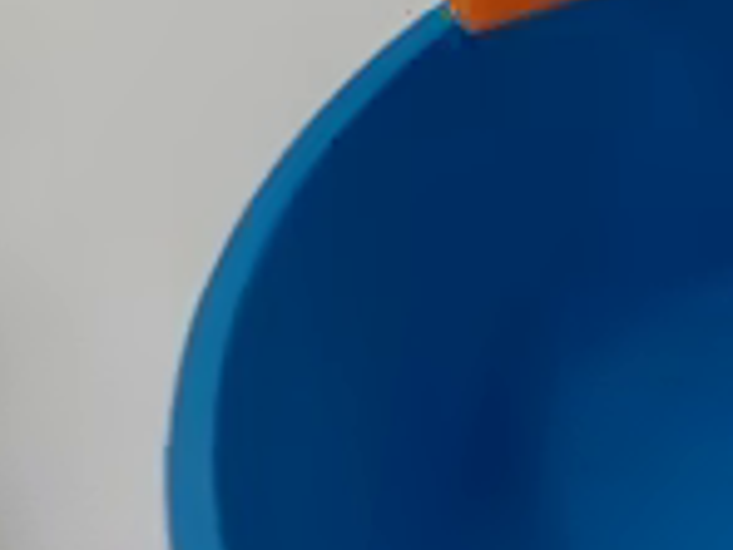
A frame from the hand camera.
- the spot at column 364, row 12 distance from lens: 41.6 centimetres.
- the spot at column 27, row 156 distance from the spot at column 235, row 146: 6.8 centimetres.
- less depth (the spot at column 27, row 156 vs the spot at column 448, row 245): The spot at column 448, row 245.
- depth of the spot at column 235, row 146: 39.9 centimetres.
